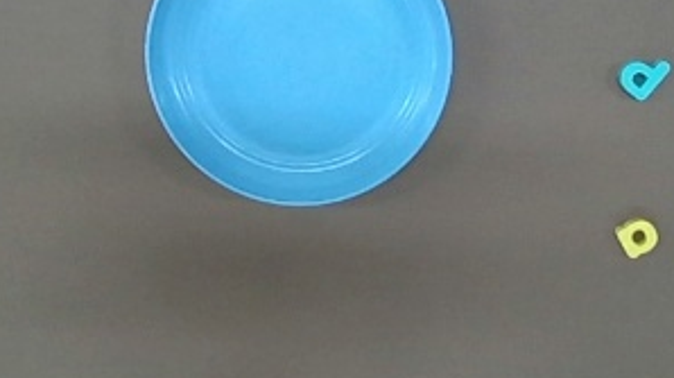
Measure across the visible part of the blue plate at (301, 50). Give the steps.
Actual span: about 19.5 cm
Edges: (148, 54), (451, 54)
Span in the image = 451 - 148 = 303 px
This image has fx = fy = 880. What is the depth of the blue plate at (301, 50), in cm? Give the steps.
Distance from the camera = focal length * actual span / span in the image = 880 * 19.5 / 303 = 56.6 cm
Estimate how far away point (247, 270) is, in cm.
61.7
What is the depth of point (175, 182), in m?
0.605
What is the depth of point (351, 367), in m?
0.632
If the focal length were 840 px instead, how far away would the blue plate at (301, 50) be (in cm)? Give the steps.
Distance from the camera = focal length * actual span / span in the image = 840 * 19.5 / 303 = 54.1 cm
